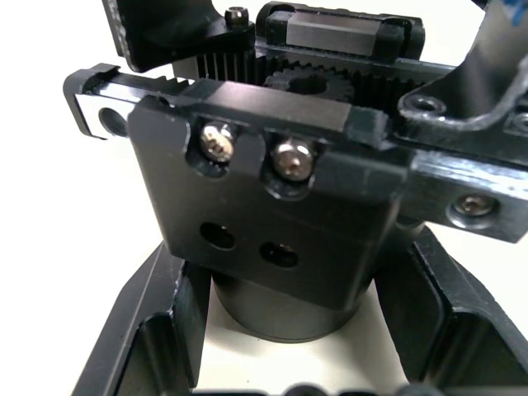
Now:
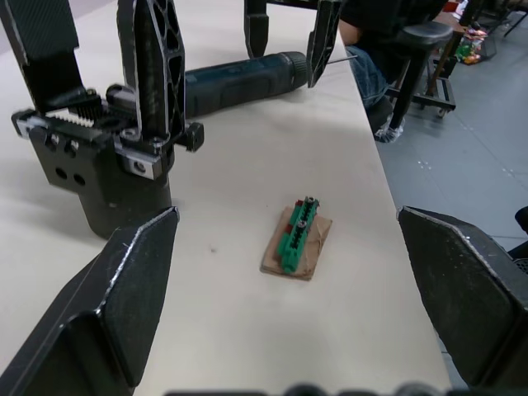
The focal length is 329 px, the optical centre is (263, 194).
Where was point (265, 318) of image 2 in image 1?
out of view
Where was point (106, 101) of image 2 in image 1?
[261, 38]
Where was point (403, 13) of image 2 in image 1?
out of view
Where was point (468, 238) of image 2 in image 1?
on the gripper
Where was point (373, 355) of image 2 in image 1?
out of view
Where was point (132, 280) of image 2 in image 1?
on the gripper
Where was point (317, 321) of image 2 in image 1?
out of view
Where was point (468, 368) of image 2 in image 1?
on the gripper
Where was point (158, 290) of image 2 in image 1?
on the gripper
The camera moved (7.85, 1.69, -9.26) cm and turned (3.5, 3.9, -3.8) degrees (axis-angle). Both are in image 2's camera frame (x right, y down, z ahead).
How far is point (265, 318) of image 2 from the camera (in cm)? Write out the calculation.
In image 1: out of view, so can't triangulate
Depth by eye ~ 15.6 cm
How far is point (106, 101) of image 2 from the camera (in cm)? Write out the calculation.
In image 1: (261, 38)
Lens distortion: small
Without the rotation = (261, 38) rotated by (-3.5, -3.9, 3.8) degrees = (248, 61)
Disparity in x = 248 - 106 = 142 px
Pixels from centre = 248 - 263 = -15 px
Depth = (focal length * move right - pixels from centre * move ahead) / disparity = (329 * 7.85 - (-15) * (-9.26)) / 142 = (2582.65 - 138.9) / 142 = 2443.75 / 142 = 17.2 cm
